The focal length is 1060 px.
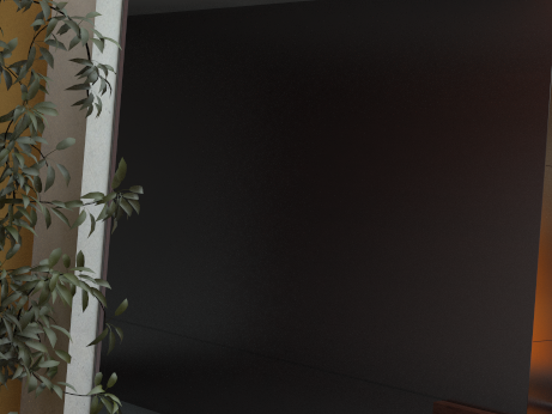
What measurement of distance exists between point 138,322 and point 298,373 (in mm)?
1577

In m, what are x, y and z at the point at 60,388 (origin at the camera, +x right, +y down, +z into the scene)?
(-0.69, 0.59, 3.39)

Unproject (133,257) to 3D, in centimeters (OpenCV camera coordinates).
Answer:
(-110, 39, 814)

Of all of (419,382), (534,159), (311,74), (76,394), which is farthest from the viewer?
(311,74)

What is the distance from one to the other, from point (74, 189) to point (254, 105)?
3862 millimetres

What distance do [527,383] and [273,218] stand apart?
6.64 ft

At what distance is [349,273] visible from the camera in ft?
22.4

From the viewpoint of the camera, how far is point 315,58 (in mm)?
7036

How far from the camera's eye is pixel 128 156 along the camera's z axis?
8.22 meters

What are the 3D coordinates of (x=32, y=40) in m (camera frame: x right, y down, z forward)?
(-0.77, -0.53, 3.31)

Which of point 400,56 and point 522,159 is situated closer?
point 522,159

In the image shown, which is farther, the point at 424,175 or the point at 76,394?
the point at 424,175

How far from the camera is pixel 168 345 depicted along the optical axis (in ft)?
25.8

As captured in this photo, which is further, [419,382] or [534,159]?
[419,382]

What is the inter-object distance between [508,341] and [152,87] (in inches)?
133

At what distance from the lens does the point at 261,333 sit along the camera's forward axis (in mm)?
7270

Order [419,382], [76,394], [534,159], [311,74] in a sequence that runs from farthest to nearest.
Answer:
[311,74], [419,382], [534,159], [76,394]

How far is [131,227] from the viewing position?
817 cm

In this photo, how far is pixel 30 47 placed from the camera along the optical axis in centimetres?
332

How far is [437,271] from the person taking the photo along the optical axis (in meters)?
6.40

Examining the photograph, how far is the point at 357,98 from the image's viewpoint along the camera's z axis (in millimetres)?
6809

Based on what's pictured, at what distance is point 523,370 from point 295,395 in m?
1.64

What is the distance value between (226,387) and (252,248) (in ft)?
3.26
